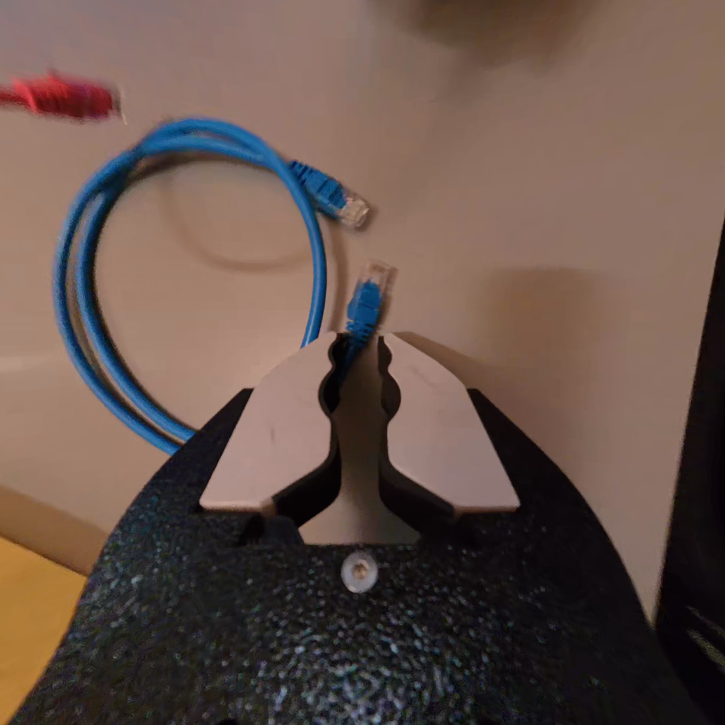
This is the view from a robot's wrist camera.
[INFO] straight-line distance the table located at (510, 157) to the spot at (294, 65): 114 mm.
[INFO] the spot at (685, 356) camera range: 130 mm.
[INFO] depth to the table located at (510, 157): 138 mm.
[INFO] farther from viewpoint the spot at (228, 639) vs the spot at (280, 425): The spot at (280, 425).
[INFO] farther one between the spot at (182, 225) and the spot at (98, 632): The spot at (182, 225).
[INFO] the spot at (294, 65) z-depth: 149 mm.
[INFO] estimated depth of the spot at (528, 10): 135 mm.
